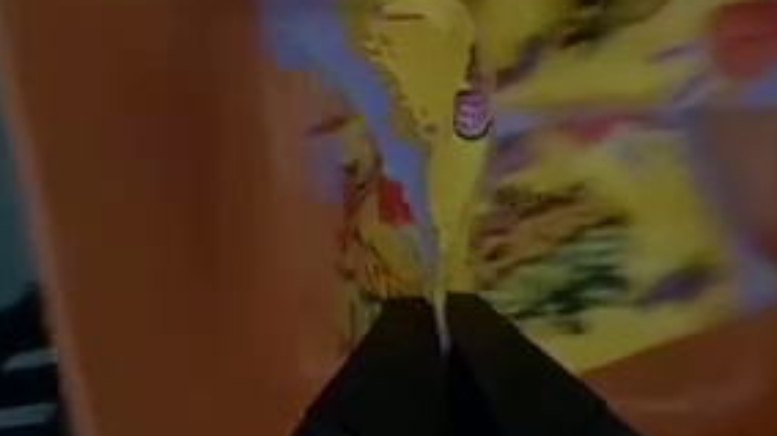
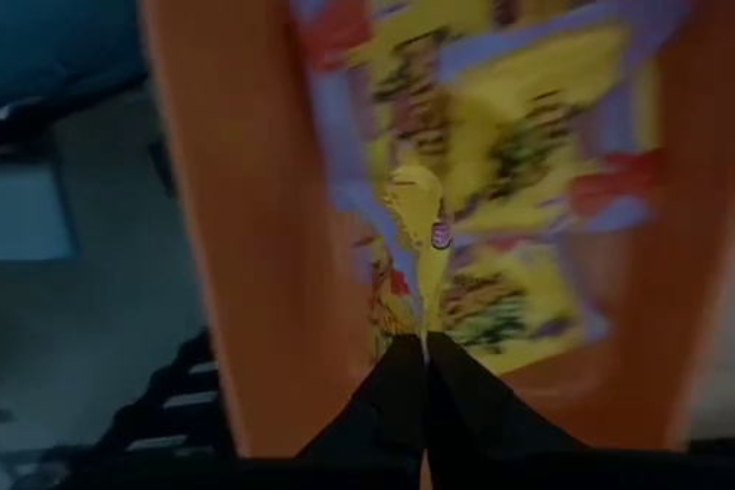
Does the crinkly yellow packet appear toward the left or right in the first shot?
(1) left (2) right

(2) right

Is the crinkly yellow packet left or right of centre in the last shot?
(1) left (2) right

(2) right

